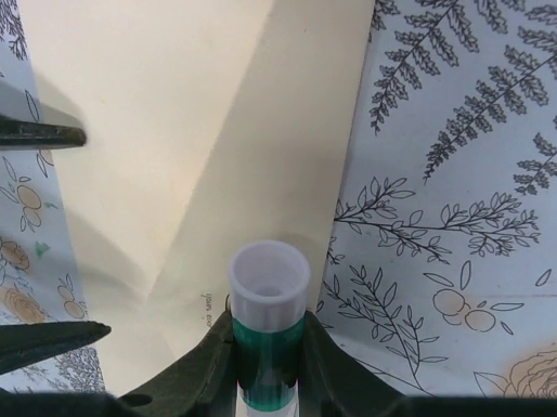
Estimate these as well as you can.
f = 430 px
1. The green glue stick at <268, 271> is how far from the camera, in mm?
103 mm
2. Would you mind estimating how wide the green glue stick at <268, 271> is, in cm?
1.8 cm
